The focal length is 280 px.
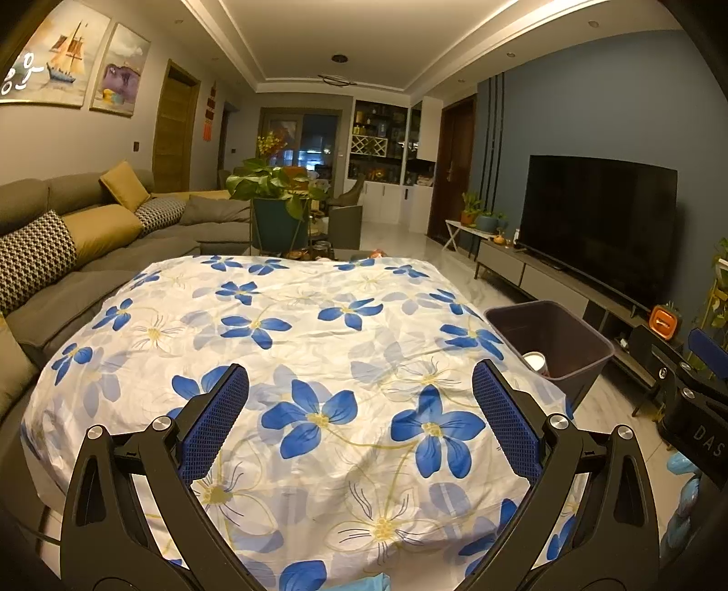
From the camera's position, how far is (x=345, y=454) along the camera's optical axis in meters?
0.207

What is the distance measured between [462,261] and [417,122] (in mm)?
2840

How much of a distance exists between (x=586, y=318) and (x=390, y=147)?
4.378 meters

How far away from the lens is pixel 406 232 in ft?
14.151

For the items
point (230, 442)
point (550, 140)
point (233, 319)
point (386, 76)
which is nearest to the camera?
point (230, 442)

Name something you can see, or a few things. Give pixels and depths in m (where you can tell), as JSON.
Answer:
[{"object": "can", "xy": [536, 363]}, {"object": "cloth", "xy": [291, 346], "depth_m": 0.317}, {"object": "grey sofa", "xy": [106, 271]}, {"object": "potted plant", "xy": [278, 205], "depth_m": 0.678}, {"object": "bin", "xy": [551, 341], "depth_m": 0.535}]

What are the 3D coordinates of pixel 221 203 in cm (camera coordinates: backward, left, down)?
(-190.2, 109.9, -68.8)

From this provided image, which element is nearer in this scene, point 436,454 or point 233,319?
point 436,454

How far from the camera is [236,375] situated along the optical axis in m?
0.097

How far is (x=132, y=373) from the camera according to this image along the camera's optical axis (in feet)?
0.729

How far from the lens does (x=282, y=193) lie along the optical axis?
2.182 feet

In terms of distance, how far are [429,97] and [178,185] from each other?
3955mm

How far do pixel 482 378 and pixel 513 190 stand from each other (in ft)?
9.390

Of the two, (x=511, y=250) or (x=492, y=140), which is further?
(x=492, y=140)

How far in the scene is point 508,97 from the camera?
7.011 ft

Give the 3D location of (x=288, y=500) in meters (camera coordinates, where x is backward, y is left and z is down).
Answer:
(-0.166, 0.057, 0.164)

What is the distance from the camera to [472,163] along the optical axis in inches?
121.01

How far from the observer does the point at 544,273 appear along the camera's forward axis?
1567 millimetres
